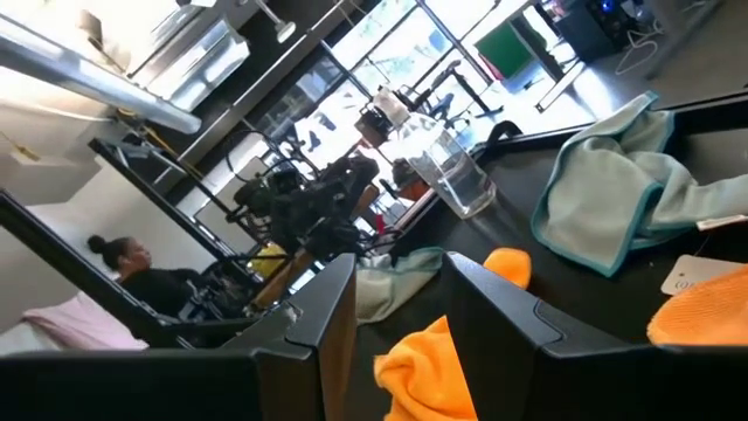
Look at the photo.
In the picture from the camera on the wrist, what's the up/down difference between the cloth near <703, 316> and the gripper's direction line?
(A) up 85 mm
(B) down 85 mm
(B)
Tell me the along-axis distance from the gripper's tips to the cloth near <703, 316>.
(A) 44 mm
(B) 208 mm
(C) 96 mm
(C)
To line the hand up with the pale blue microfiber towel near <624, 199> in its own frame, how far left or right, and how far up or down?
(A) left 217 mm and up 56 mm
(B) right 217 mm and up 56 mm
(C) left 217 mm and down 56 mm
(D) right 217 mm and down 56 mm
(D)
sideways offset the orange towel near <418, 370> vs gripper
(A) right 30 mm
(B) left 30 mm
(A)
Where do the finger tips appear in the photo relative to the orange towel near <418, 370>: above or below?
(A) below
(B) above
(B)
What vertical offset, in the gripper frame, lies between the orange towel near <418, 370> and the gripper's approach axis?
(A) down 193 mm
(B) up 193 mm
(A)
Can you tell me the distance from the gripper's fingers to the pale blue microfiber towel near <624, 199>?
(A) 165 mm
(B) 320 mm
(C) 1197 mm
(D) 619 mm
(B)
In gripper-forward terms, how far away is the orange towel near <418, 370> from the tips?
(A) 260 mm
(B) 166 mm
(B)
